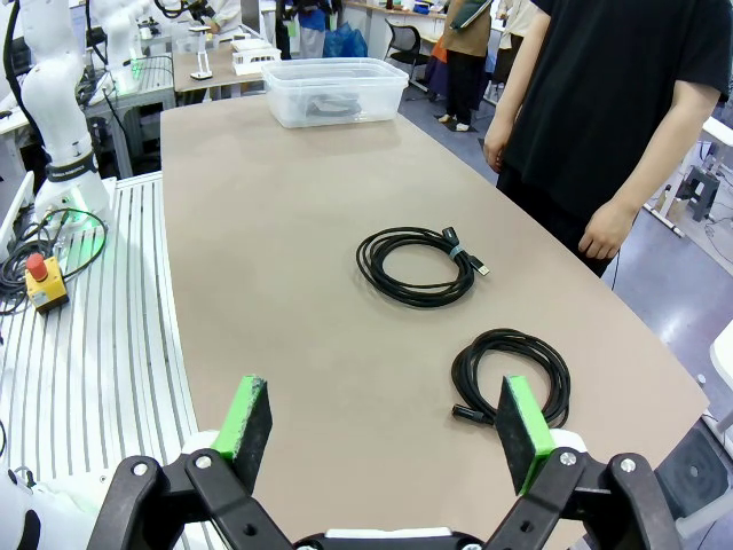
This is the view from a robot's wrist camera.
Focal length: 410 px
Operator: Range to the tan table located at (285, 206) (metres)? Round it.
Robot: 0.65 metres
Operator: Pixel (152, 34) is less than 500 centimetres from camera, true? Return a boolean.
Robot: True
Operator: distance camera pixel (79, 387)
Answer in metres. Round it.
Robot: 0.52 metres
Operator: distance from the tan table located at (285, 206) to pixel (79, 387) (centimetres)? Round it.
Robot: 45 centimetres
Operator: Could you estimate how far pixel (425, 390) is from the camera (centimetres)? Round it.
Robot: 43 centimetres
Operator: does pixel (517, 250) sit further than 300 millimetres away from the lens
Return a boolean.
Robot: True
